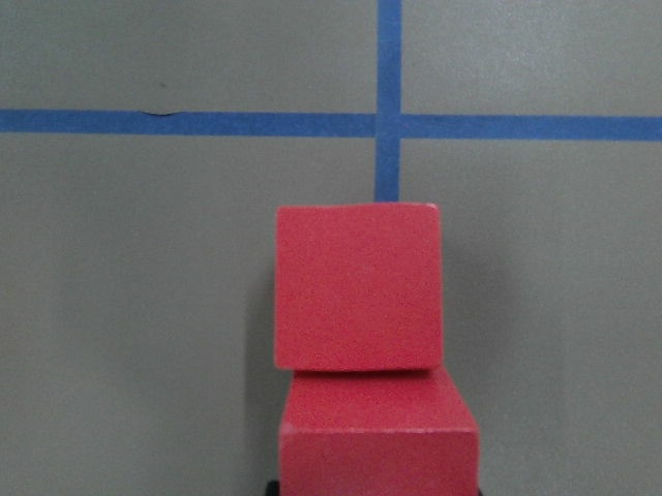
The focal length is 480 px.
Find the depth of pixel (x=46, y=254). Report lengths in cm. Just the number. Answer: 20.3
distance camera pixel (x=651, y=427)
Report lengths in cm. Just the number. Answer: 18.4
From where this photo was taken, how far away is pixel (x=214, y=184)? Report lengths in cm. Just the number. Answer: 20.0
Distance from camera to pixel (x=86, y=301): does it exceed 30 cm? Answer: Nope.
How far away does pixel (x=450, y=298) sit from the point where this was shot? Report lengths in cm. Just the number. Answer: 19.2
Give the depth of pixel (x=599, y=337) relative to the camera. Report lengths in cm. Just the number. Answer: 18.7
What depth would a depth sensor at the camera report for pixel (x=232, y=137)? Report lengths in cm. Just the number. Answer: 20.0
